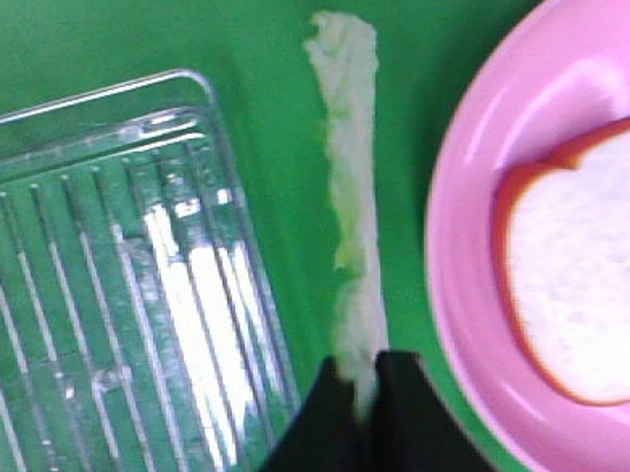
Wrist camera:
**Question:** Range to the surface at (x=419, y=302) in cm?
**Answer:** approx. 30 cm

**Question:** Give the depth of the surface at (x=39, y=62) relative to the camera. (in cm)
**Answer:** approx. 28 cm

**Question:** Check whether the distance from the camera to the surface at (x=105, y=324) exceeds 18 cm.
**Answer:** yes

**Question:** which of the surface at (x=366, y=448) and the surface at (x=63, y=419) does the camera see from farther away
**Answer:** the surface at (x=63, y=419)

